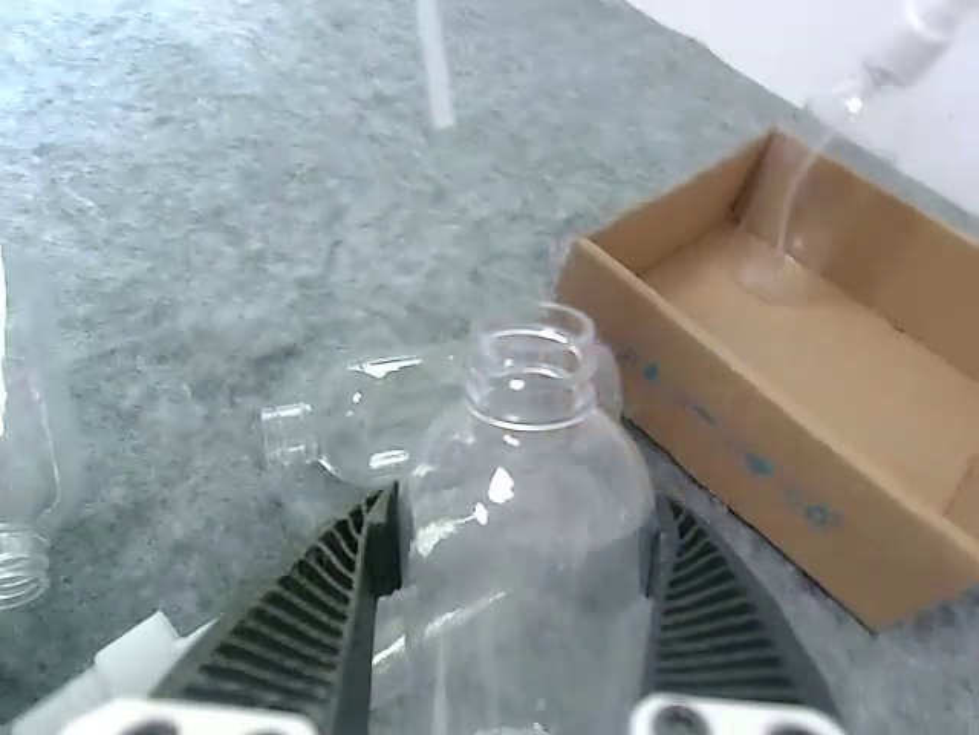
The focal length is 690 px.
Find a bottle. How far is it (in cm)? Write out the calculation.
Location: (525, 504)
Opposite edges: (400, 519), (653, 519)
Apparent size = 653 - 400 = 253 px
Real size ≈ 4.5 cm
Distance = focal length · real size / apparent size = 690 · 4.5 / 253 = 12.3 cm
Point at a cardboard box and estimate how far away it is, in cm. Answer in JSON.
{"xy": [756, 391], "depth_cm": 22.3}
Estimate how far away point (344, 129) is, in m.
0.392
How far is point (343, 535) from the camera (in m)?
0.115
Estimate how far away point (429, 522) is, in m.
0.122
